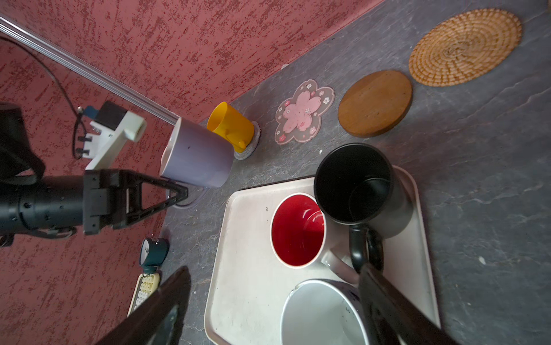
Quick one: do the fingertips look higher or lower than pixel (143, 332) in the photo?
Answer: Higher
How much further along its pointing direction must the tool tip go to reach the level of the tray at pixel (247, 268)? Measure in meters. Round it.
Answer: 0.19 m
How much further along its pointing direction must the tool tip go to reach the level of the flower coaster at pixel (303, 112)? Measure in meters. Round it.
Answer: 0.37 m
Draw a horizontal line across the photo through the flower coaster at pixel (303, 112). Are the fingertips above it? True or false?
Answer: False
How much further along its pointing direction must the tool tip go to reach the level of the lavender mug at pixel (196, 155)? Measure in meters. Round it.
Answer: 0.18 m
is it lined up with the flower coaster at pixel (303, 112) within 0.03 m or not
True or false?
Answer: False
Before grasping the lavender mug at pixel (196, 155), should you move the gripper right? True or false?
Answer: False
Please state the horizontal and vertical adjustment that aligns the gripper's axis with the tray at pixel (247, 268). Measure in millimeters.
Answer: 49 mm to the left; 240 mm down
